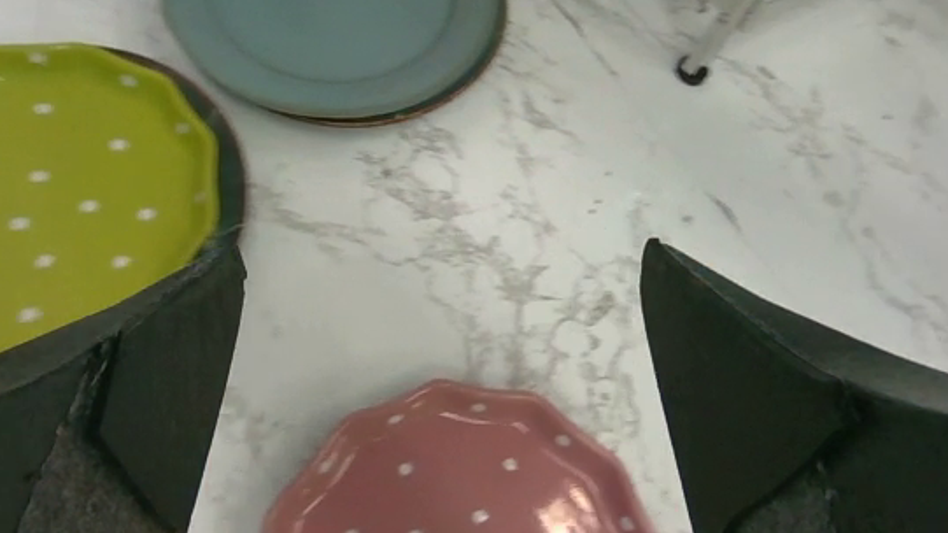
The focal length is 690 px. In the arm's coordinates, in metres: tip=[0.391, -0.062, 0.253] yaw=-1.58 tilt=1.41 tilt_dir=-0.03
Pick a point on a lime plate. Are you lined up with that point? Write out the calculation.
Lime plate: pixel (25, 193)
Going straight down, the gripper lands at: (399, 443)
Error right in the image ~ -0.204 m
Error up in the image ~ 0.118 m
Image right, in the arm's axes = (cos(yaw), sin(yaw)) = (cos(-1.58), sin(-1.58)) = (-0.009, -1.000)
Image up, in the arm's axes = (-sin(yaw), cos(yaw)) = (1.000, -0.009)
Move = error right * image right + error up * image up = -0.204 * (-0.009, -1.000) + 0.118 * (1.000, -0.009) = (0.120, 0.203) m
Goal = tip + move = (0.391, -0.062) + (0.120, 0.203) = (0.511, 0.141) m
Length of the move = sqrt(0.120**2 + 0.203**2) = 0.236 m
Lined up (within 0.02 m)? 0.236 >= 0.02, so no
